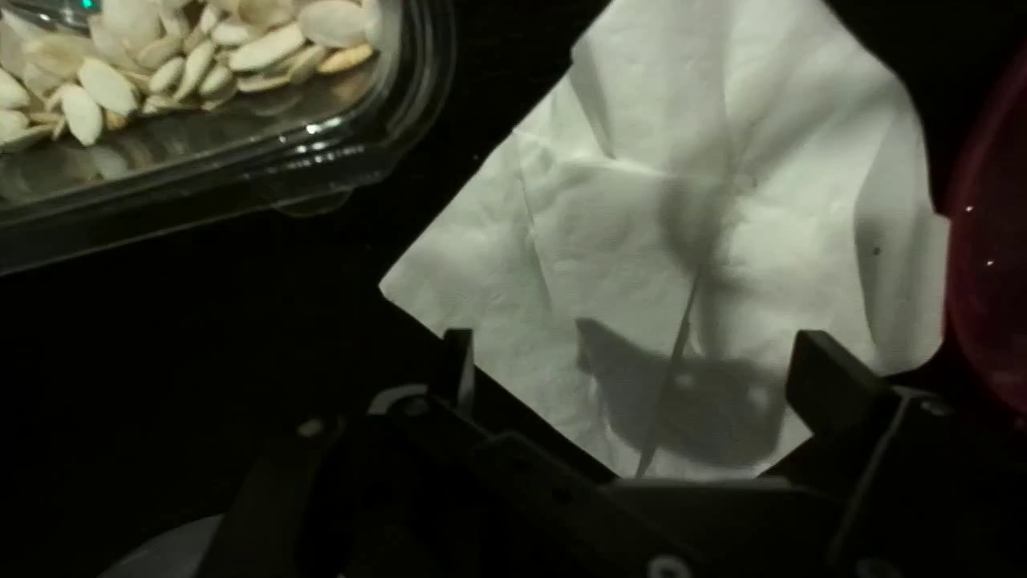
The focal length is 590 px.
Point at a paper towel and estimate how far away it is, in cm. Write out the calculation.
Location: (625, 216)
Edge pixels: (561, 433), (872, 54)
Apparent size = √((872 − 561)² + (433 − 54)²) = 490 px
Real size ≈ 16.4 cm
Distance = focal length × real size / apparent size = 590 × 16.4 / 490 = 19.7 cm
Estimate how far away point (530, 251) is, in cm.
20.2
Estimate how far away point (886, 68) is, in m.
0.167
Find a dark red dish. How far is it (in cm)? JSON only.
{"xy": [990, 321], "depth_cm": 19.8}
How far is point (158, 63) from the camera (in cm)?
15.9
